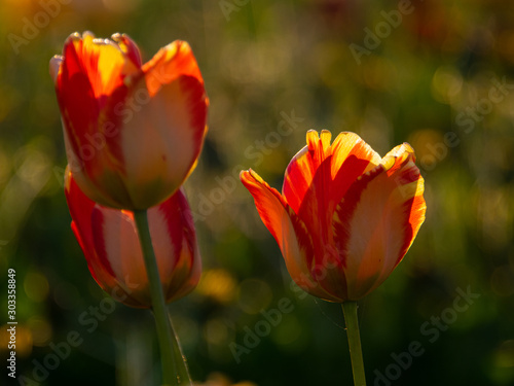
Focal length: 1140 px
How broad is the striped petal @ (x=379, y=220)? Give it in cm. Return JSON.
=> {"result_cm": 3.0}
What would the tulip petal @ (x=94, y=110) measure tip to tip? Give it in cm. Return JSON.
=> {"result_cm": 5.9}
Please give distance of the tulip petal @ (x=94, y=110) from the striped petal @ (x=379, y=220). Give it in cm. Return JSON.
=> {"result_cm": 11.0}
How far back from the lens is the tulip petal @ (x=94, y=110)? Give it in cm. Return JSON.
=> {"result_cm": 39.4}
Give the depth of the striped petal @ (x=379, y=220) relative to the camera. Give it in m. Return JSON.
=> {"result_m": 0.417}
